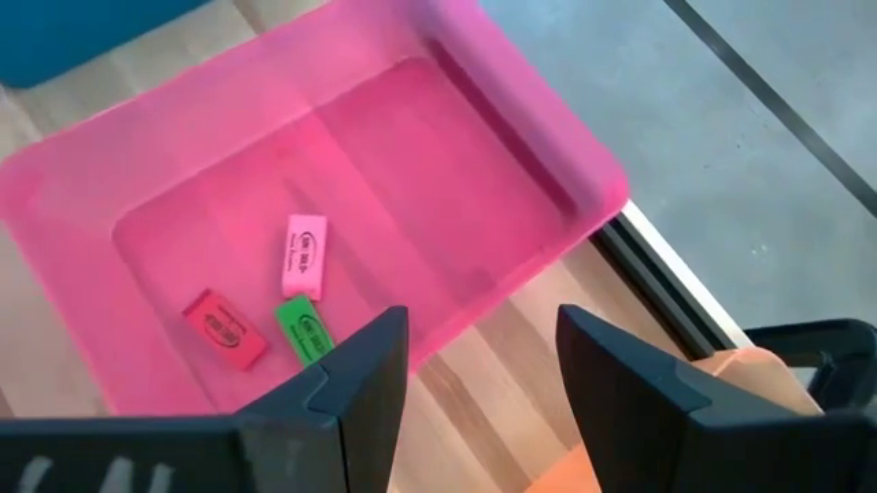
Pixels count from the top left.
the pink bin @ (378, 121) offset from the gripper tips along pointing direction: 21.4 cm
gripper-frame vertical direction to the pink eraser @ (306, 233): down
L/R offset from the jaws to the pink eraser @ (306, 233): left: 9.5 cm
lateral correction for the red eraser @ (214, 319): left
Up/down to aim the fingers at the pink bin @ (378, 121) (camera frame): up
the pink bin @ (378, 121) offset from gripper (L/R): left: 5.7 cm
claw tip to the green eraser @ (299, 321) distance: 17.0 cm
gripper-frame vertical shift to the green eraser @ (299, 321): down: 7.1 cm
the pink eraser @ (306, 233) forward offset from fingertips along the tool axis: 15.5 cm
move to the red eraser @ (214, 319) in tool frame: left: 14.2 cm / down: 7.0 cm / forward: 12.2 cm
